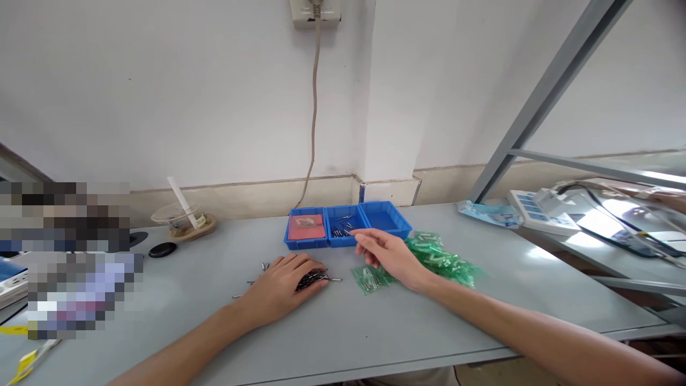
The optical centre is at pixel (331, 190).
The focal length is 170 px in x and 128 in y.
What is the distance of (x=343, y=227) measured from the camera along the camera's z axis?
18.41 inches

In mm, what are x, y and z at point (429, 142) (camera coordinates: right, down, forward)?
(296, -193, 510)

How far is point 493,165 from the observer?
0.469m

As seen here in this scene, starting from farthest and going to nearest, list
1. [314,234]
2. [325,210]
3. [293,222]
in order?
[325,210]
[293,222]
[314,234]

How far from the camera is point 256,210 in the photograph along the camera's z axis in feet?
2.023

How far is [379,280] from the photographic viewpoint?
319mm

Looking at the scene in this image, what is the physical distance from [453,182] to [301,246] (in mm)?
617

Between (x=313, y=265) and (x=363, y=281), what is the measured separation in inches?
4.04

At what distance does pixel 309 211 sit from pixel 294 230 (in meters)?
0.109

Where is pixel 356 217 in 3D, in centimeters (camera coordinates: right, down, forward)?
(7.5, 10.4, 50.8)

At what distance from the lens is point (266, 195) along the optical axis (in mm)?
574

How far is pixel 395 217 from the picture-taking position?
18.43 inches

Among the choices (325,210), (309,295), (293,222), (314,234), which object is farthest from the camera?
(325,210)

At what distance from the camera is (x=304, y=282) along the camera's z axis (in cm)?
31.6

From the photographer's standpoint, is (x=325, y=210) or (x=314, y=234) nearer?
(x=314, y=234)

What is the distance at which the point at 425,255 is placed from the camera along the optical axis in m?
0.355

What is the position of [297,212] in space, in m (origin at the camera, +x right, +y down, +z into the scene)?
(-0.101, 0.085, 0.500)

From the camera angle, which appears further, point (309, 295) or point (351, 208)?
point (351, 208)

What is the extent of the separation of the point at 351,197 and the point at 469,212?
34.9 cm

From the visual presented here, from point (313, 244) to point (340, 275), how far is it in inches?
3.99

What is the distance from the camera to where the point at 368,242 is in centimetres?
30.6

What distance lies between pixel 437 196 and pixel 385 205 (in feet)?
1.015
